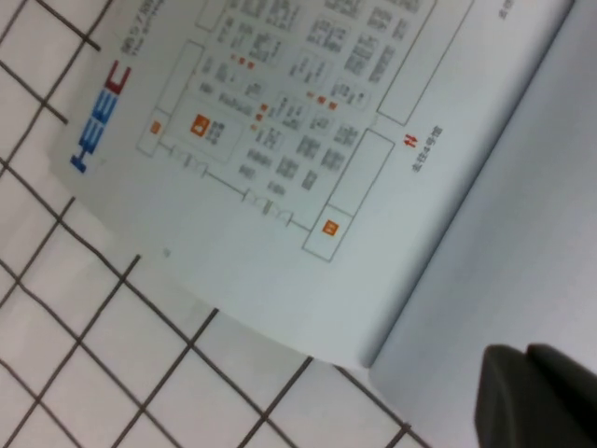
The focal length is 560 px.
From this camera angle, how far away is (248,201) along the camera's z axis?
220 millimetres

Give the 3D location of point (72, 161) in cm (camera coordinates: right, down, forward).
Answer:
(-10.7, -3.6, 27.2)

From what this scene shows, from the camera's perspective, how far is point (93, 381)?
0.937 ft

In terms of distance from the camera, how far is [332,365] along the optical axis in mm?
250

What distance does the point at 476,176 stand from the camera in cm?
22.7

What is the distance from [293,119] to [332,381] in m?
0.115

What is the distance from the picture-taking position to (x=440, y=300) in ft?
0.738

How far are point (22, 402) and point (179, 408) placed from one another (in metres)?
0.092

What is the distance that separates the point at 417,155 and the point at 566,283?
0.072m

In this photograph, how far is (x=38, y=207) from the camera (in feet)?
0.979

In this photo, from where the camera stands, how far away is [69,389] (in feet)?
0.951

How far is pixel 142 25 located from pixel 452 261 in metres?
0.175

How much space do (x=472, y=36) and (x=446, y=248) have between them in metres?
0.080

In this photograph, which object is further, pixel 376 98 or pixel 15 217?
pixel 15 217

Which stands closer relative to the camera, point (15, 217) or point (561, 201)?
point (561, 201)

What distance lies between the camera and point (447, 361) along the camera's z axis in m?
0.223

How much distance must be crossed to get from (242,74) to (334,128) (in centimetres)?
4.4

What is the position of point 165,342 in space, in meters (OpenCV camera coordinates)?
(-0.063, 0.051, 0.274)

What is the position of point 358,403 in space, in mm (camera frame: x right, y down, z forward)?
(27, 72, 246)

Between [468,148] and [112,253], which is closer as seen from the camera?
[468,148]

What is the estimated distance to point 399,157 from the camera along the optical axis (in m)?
0.214
